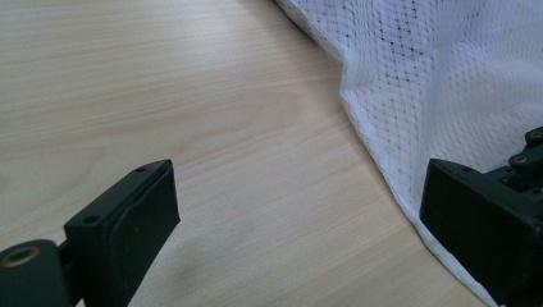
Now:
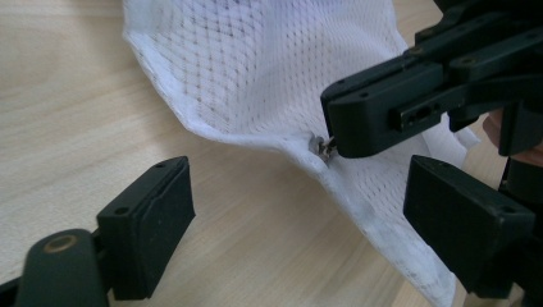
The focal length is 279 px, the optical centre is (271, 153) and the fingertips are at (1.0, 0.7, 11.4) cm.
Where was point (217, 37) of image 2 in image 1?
[399, 87]
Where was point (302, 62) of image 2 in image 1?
[466, 99]
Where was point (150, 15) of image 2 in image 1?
[357, 77]
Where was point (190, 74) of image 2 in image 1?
[380, 120]
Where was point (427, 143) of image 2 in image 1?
out of view
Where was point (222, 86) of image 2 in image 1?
[404, 129]
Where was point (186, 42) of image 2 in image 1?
[375, 94]
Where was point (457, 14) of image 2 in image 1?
out of view
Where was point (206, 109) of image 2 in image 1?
[394, 148]
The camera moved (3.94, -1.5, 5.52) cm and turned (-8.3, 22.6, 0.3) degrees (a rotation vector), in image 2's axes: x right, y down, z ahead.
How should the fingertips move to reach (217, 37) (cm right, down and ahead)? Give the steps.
Match in image 1: (399, 87)
Lens distortion: small
With the camera's turn undone = (399, 87) rotated by (8.3, -22.6, -0.3) degrees = (283, 50)
Disparity in x = 283 - 217 = 66 px
Pixels from centre = 283 - 271 = 12 px
Depth = (focal length × move right - pixels from centre × move ahead) / disparity = (279 × 3.94 - 12 × 5.52) / 66 = (1099.26 - 66.24) / 66 = 1033.02 / 66 = 15.7 cm
Right of the camera = (x - centre x) × depth / focal length = (217 - 271) × 15.7 / 279 = -3.0 cm
Down from the camera = (y - centre y) × depth / focal length = (37 - 153) × 15.7 / 279 = -6.5 cm
Offset = (right, down, depth) - fingertips = (-3.0, -6.5, 15.7) - (1.0, 0.7, 11.4) = (-4.0, -7.2, 4.3) cm
Would closing now pinch that exact spot? no
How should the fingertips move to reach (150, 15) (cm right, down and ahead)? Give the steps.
Match in image 1: (357, 77)
Lens distortion: small
With the camera's turn undone = (357, 77) rotated by (8.3, -22.6, -0.3) degrees = (245, 35)
Disparity in x = 245 - 150 = 95 px
Pixels from centre = 245 - 271 = -26 px
Depth = (focal length × move right - pixels from centre × move ahead) / disparity = (279 × 3.94 - (-26) × 5.52) / 95 = (1099.26 - (-143.52)) / 95 = 1242.78 / 95 = 13.1 cm
Right of the camera = (x - centre x) × depth / focal length = (150 - 271) × 13.1 / 279 = -5.7 cm
Down from the camera = (y - centre y) × depth / focal length = (15 - 153) × 13.1 / 279 = -6.5 cm
Offset = (right, down, depth) - fingertips = (-5.7, -6.5, 13.1) - (1.0, 0.7, 11.4) = (-6.7, -7.2, 1.7) cm
Would closing now pinch that exact spot? no
